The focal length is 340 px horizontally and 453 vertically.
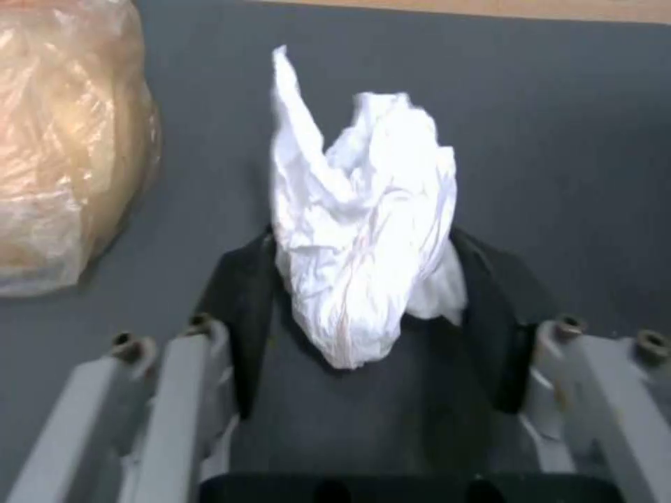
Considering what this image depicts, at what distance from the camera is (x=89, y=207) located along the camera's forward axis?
0.117 metres

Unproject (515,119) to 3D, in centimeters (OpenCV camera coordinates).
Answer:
(9.9, -5.7, 18.7)

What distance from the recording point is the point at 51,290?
4.80 inches

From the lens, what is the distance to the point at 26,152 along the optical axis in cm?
10.6

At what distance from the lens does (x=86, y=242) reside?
4.64 inches

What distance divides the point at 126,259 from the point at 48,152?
0.120ft

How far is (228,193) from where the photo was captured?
5.87 inches

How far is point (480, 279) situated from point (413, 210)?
2.7 cm

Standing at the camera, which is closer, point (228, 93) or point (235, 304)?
point (235, 304)

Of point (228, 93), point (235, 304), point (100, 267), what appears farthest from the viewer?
point (228, 93)

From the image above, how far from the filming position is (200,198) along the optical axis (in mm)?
147

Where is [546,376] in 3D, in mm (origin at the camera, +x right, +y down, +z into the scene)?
(52, 23, 85)

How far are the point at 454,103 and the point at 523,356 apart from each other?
0.127 metres

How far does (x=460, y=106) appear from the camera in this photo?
0.612 feet

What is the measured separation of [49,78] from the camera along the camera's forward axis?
110mm

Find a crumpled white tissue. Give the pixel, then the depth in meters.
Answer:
(363, 230), 0.114 meters
